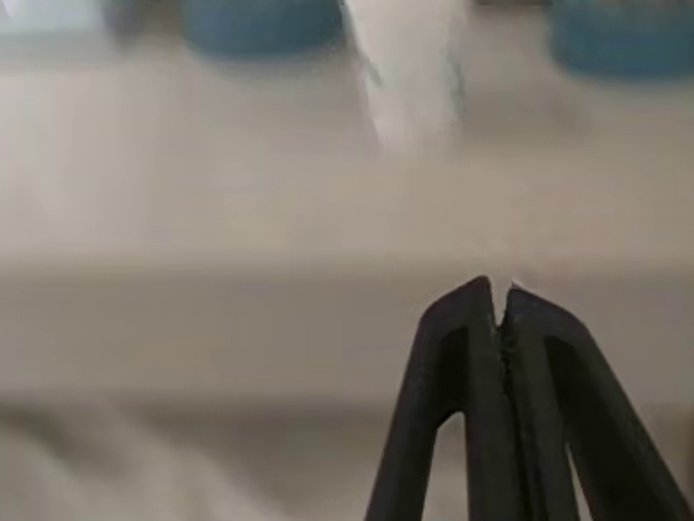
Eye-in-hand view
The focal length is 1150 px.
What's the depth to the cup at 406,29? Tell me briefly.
It's 64.0 centimetres away.
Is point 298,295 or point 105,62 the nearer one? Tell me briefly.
Point 298,295.
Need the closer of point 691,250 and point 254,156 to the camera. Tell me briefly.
Point 691,250 is in front.
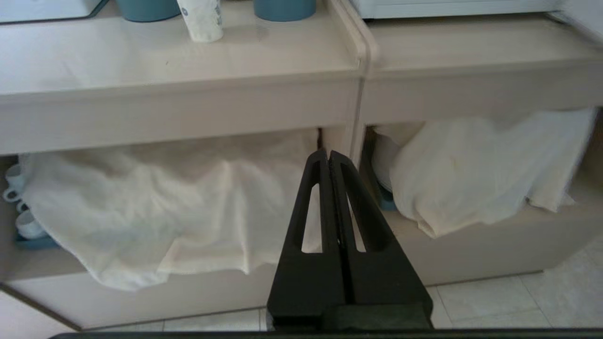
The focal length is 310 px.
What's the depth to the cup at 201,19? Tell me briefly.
It's 46.6 centimetres away.
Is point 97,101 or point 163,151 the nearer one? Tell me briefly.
Point 97,101.
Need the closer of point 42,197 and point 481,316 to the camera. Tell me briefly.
Point 42,197 is in front.
